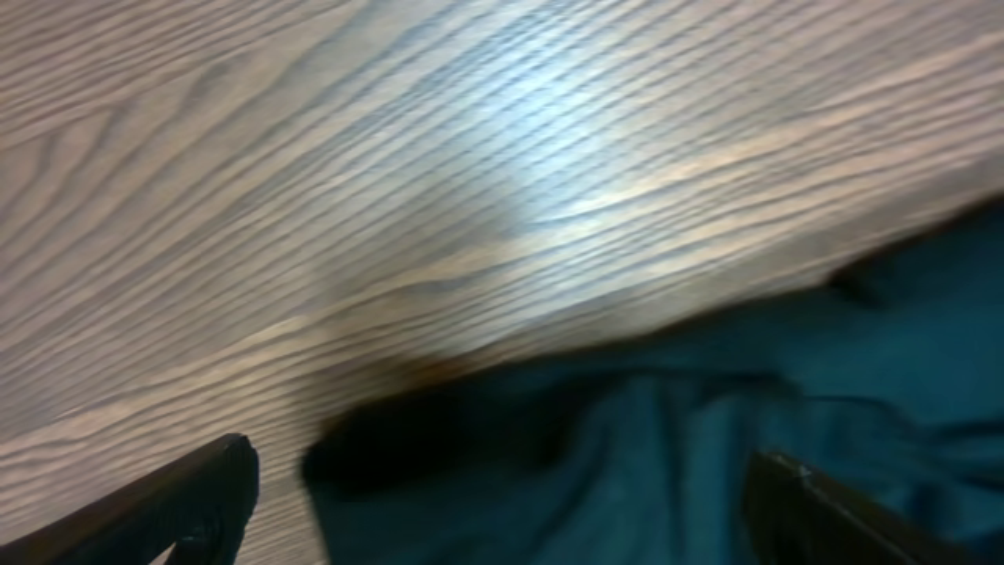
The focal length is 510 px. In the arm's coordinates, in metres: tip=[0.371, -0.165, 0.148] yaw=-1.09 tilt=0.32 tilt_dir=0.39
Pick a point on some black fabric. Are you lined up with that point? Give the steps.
Black fabric: pixel (562, 460)
Spot straight below the gripper: (491, 309)
Error right in the image: about 0.030 m
Error up in the image: about -0.056 m
Image right, in the arm's axes = (cos(yaw), sin(yaw)) = (cos(-1.09), sin(-1.09)) = (0.462, -0.887)
Image up, in the arm's axes = (-sin(yaw), cos(yaw)) = (0.887, 0.462)
Move = error right * image right + error up * image up = 0.030 * (0.462, -0.887) + (-0.056) * (0.887, 0.462) = (-0.036, -0.052) m
New position = tip + move = (0.371, -0.165) + (-0.036, -0.052) = (0.335, -0.217) m
Distance to move = sqrt((-0.036)^2 + (-0.052)^2) = 0.063 m
Lined up (within 0.02 m)? 0.063 >= 0.02, so no
